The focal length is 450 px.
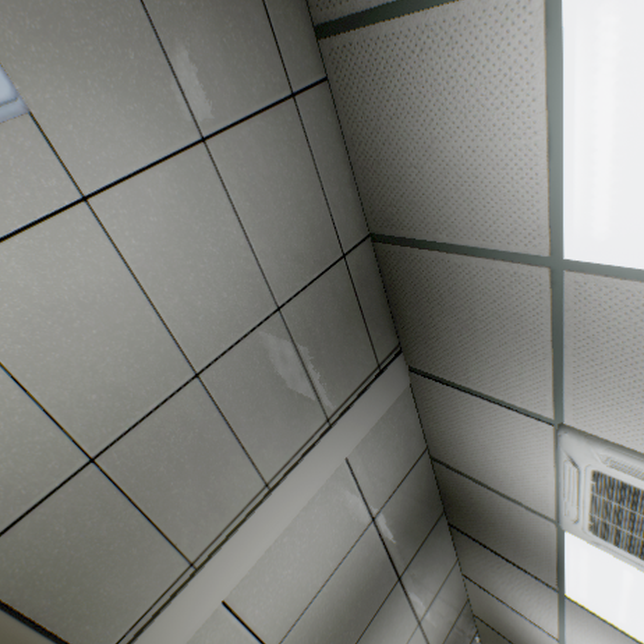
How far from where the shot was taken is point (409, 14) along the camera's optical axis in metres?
1.56

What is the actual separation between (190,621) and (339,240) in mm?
1994

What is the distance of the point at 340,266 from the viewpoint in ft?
7.74

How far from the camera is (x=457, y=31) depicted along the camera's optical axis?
4.86 feet

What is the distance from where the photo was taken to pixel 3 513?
60.0 inches

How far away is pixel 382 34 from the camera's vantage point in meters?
1.67

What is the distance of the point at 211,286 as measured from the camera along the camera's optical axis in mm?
1851

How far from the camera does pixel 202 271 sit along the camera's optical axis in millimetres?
1807

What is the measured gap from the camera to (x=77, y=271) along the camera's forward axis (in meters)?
1.49

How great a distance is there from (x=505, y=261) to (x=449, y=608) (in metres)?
4.33

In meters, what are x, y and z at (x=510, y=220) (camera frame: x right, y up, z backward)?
(0.77, 0.41, -1.79)

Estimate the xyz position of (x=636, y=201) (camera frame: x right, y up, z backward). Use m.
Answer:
(1.03, 0.40, -1.43)

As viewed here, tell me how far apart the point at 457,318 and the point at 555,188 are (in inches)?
35.5

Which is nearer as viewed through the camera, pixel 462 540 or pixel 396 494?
pixel 396 494

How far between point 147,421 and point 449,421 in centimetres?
202

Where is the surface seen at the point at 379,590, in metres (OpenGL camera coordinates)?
(0.46, -2.09, -3.56)

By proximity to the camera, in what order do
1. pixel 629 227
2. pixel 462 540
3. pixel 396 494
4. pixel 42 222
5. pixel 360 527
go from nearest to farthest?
pixel 42 222, pixel 629 227, pixel 360 527, pixel 396 494, pixel 462 540

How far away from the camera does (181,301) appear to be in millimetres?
1777

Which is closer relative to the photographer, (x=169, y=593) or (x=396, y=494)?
(x=169, y=593)

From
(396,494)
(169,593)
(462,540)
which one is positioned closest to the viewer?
(169,593)

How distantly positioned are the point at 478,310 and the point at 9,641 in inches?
90.2

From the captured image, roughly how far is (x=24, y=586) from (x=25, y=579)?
3cm
